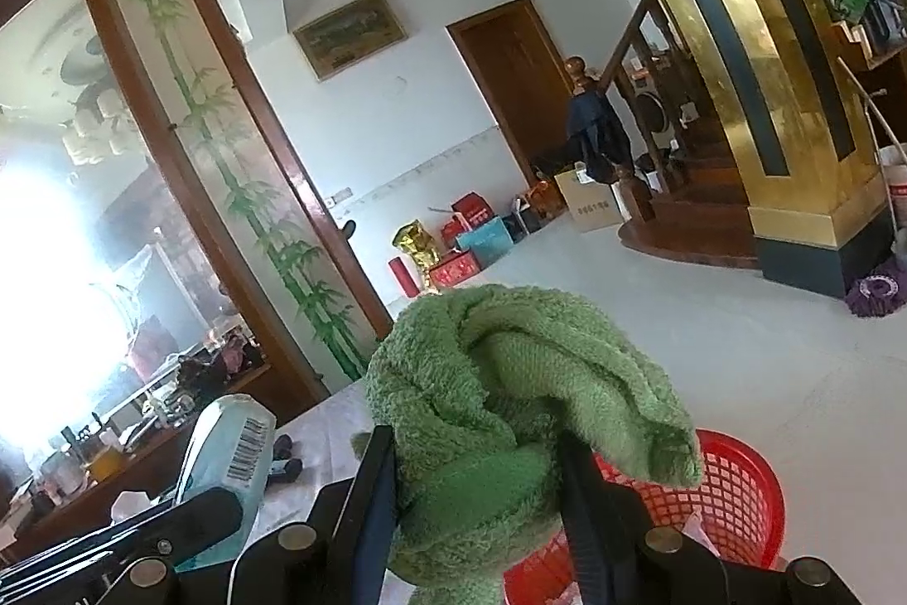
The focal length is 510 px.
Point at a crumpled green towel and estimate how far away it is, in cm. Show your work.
Pixel: (518, 389)
Endpoints: (400, 314), (557, 529)
Size in the image = √((557 − 400)² + (529 − 314)²) = 266 px
Actual size ≈ 6.5 cm
Depth = focal length × actual size / size in the image = 510 × 6.5 / 266 = 12.5 cm
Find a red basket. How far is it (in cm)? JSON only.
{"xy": [722, 506], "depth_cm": 37.4}
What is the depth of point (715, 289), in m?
2.182
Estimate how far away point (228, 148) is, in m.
1.141
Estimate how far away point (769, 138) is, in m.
1.559
